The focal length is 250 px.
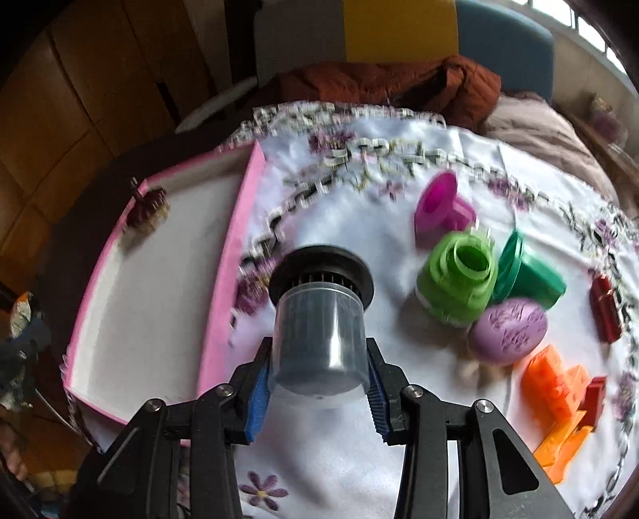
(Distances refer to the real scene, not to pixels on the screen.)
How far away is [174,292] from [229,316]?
2.70 inches

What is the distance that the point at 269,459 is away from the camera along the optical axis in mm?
116

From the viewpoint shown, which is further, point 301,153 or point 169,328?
point 301,153

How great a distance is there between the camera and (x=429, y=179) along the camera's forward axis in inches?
8.70

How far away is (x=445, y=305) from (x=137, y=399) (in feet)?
0.782

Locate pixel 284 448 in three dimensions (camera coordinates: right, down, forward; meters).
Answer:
(-0.019, 0.100, 0.119)

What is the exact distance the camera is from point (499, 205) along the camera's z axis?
19.6cm

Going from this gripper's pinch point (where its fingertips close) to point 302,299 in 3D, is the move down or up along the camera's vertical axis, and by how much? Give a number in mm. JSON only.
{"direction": "up", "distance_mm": 28}

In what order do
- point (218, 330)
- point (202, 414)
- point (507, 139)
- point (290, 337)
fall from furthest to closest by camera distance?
1. point (507, 139)
2. point (218, 330)
3. point (290, 337)
4. point (202, 414)

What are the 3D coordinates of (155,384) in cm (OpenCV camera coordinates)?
(-12.7, 8.2, 14.8)

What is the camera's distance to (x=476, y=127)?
37.6 centimetres

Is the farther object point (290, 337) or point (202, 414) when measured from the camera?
point (290, 337)

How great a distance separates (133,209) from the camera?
22.0cm

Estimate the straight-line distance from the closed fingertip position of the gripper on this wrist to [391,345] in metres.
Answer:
0.049

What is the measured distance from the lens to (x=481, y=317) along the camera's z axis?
0.129m

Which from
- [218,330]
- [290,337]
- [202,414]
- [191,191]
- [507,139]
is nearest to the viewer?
[202,414]

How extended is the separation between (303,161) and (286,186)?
4.7 centimetres

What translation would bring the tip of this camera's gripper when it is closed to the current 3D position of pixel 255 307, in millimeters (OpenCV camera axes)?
(-45, -17, 40)

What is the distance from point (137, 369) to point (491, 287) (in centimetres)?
27.3

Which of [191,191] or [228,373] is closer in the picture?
[228,373]

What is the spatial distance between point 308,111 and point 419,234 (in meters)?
0.281

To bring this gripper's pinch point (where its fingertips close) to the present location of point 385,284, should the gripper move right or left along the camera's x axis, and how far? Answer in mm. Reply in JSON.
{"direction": "right", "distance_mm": 47}

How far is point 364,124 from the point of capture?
292mm

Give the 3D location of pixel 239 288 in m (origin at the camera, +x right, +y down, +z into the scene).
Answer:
(-0.060, 0.007, 0.182)

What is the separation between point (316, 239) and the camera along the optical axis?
0.633ft

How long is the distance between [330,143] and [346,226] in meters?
0.150

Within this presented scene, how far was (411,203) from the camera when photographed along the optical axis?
206 millimetres
